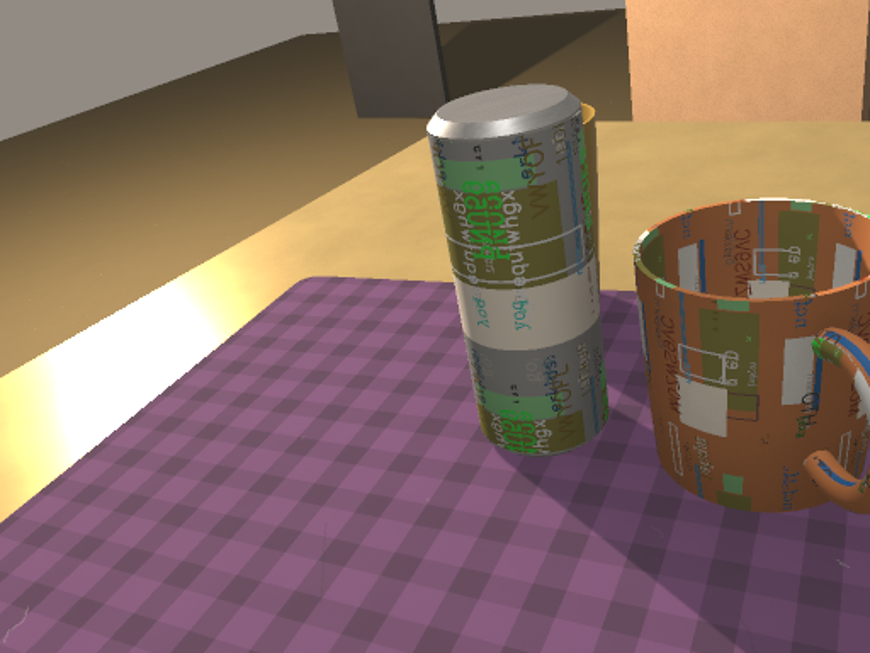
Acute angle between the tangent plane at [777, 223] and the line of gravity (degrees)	1
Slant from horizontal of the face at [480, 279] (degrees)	90
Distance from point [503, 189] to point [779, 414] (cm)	11.1
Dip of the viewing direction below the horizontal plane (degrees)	28
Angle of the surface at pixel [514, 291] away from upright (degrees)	0
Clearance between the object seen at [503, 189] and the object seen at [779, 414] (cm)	1.6
